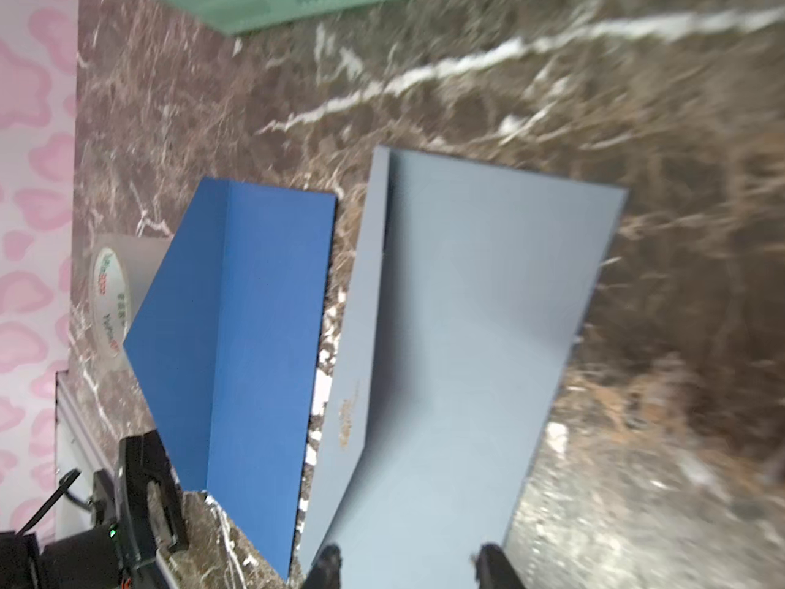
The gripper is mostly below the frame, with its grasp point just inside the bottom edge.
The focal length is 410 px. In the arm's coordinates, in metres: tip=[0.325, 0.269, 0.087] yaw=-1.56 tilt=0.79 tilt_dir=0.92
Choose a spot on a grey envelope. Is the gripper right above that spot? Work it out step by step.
Grey envelope: at (472, 360)
Where the gripper would land: (533, 481)
Gap right in the image ≈ -0.024 m
Gap up in the image ≈ 0.041 m
Image right, in the arm's axes = (cos(yaw), sin(yaw)) = (cos(-1.56), sin(-1.56)) = (0.011, -1.000)
Image up, in the arm's axes = (-sin(yaw), cos(yaw)) = (1.000, 0.011)
Move = gap right × image right + gap up × image up = -0.024 × (0.011, -1.000) + 0.041 × (1.000, 0.011) = (0.041, 0.024) m
Target = tip + move = (0.325, 0.269) + (0.041, 0.024) = (0.366, 0.293) m
Distance to move = √(0.041² + 0.024²) = 0.048 m
Lined up (within 0.02 m)? 0.048 ≥ 0.02, so no
